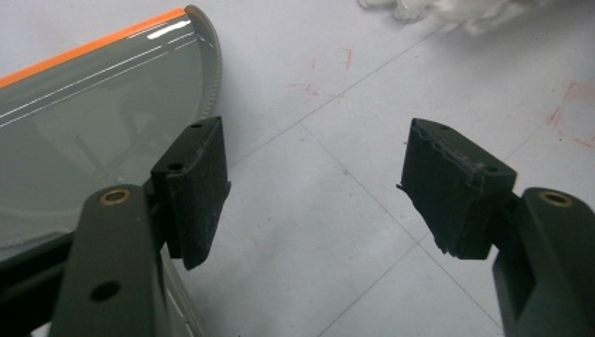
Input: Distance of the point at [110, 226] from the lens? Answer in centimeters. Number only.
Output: 6.5
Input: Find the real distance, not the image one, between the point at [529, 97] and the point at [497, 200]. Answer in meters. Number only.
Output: 0.153
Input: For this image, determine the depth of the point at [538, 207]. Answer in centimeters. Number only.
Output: 6.9
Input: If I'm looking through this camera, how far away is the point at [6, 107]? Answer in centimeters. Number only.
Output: 18.7
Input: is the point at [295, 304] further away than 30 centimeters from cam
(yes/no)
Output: no
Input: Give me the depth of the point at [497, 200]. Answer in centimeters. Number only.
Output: 7.7
